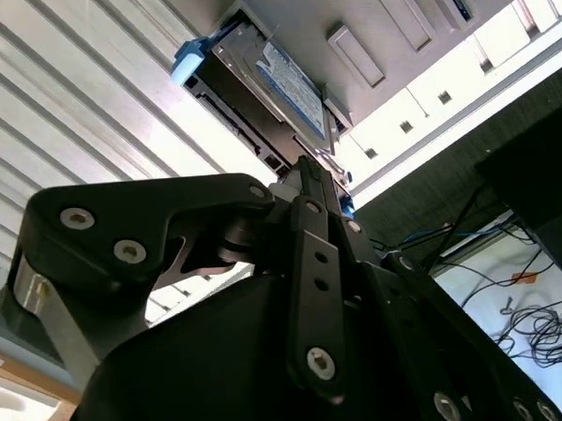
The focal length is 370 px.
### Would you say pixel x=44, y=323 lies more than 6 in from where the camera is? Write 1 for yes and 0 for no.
0

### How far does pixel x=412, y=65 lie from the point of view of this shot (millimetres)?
296 mm

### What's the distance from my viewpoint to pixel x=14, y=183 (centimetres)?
37.8 cm

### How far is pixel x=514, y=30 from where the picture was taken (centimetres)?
28.6 cm

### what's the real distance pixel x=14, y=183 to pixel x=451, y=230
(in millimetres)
1136 mm

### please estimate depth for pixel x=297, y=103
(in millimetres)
216 mm

